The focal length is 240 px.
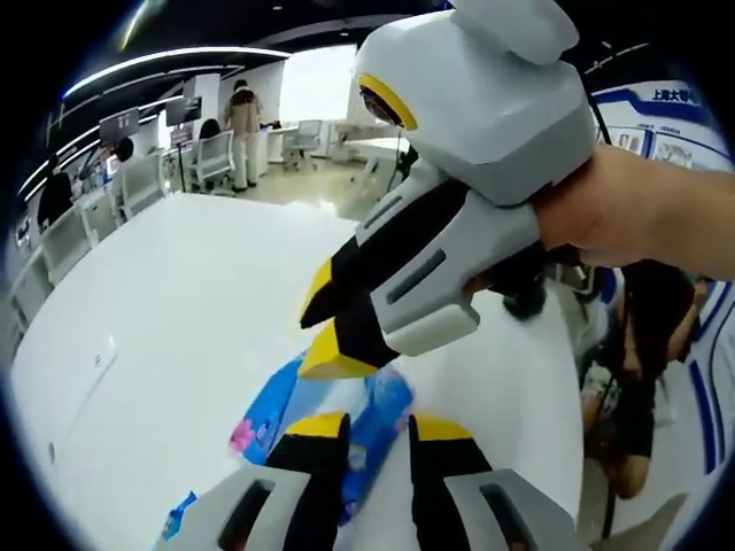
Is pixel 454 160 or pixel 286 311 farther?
pixel 286 311

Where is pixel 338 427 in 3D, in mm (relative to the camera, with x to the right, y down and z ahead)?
(-16, 50, 86)

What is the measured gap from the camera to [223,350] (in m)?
0.217

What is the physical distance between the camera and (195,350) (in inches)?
8.21

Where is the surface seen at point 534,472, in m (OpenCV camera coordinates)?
(0.150, 0.165, 0.156)

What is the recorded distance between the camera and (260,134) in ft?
7.902

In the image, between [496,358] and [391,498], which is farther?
[496,358]

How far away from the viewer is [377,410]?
14.6cm

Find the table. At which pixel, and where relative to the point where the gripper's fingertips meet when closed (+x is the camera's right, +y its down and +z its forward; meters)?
[505, 396], offset (0.138, 0.051, 0.096)

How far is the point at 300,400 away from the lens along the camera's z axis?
0.467 ft

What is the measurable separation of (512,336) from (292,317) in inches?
10.97

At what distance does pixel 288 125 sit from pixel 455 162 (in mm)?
4958

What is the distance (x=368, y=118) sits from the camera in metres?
3.320

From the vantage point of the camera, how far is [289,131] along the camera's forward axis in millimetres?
3167

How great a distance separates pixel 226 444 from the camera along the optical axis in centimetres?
15.0

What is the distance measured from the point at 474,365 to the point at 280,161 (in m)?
4.505

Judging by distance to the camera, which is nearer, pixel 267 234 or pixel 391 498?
pixel 391 498

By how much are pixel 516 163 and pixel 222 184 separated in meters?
3.470
